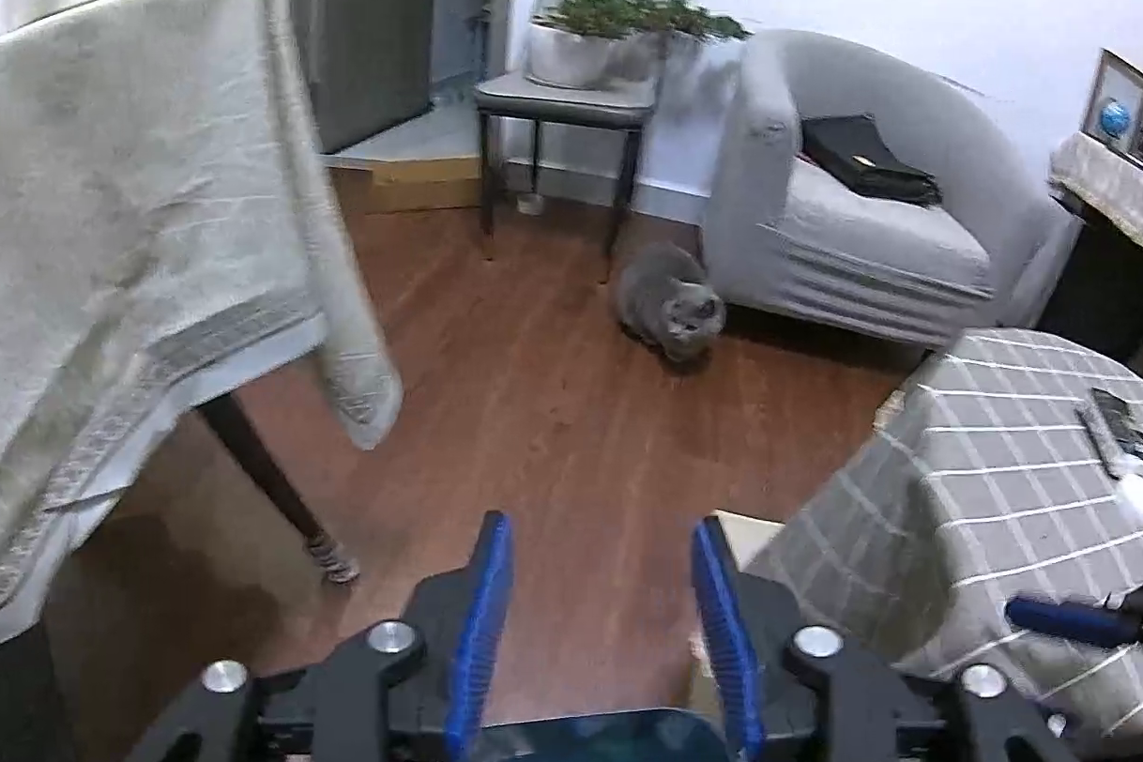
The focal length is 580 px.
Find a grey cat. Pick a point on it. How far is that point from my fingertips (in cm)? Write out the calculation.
Where the fingertips would meet: at (600, 533), depth ≈ 13.1 cm
Grey cat: at (664, 301), depth ≈ 109.5 cm
Forward = object depth − fingertip depth = 109.5 − 13.1 = 96.4 cm
Right of the fingertips ≈ 12.2 cm
Down from the fingertips ≈ -19.2 cm
Total distance = √(forward² + right² + down²) = √(96.4² + 12.2² + (-19.2)²) = 99.0 cm
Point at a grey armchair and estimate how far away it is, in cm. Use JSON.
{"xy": [790, 242], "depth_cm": 104.9}
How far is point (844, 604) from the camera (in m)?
0.31
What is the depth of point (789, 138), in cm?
91.8
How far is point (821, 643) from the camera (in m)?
0.07
